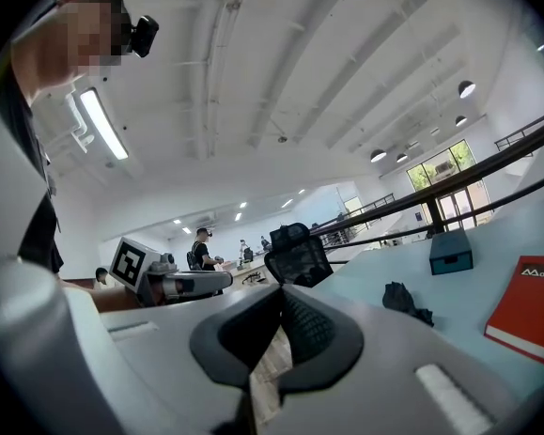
### please estimate depth for the surface at <363, 124>
Answer in a sentence.
The picture puts the surface at <363, 124> at a depth of 358 centimetres.

### The surface at <212, 184> — depth? Answer in a sentence.
Seen from the camera, the surface at <212, 184> lies at a depth of 306 centimetres.

### How far does the camera sit from the surface at <392, 177>? Answer in a sentence.
In camera coordinates, the surface at <392, 177> has a depth of 501 centimetres.

